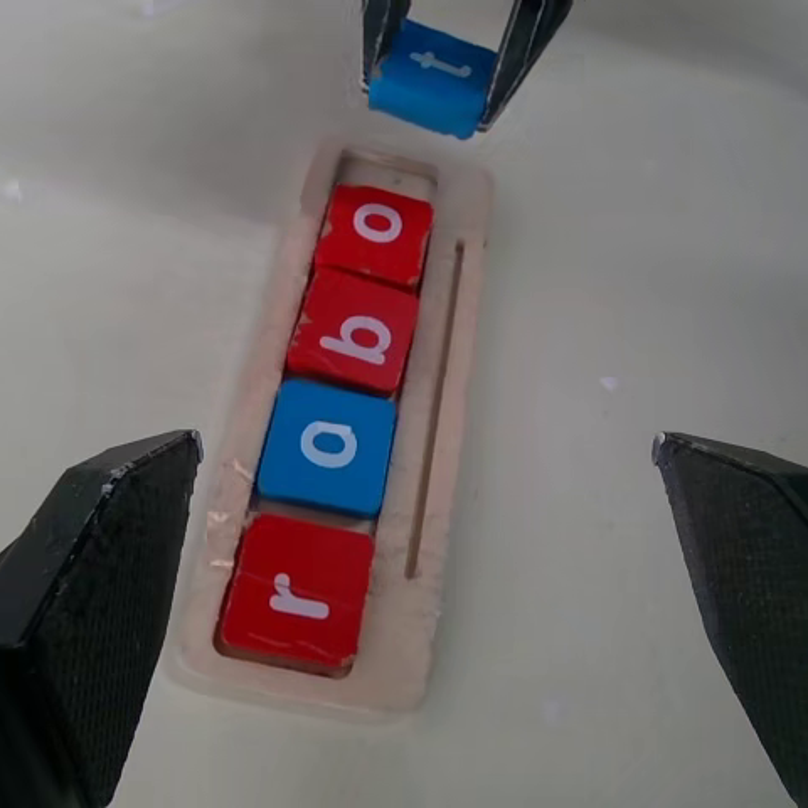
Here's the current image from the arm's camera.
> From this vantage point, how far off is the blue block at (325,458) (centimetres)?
16.5
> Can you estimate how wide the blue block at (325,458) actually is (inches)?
1.2
